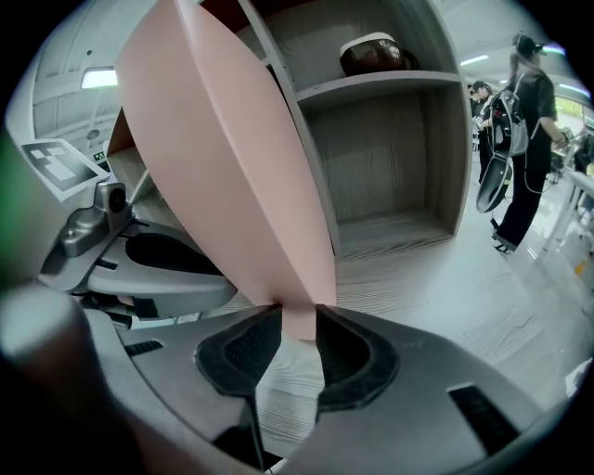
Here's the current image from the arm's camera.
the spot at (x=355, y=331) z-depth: 6.4 cm
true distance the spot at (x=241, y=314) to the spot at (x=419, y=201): 43.5 cm
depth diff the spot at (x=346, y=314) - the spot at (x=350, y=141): -16.9 cm
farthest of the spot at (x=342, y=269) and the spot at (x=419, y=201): the spot at (x=419, y=201)
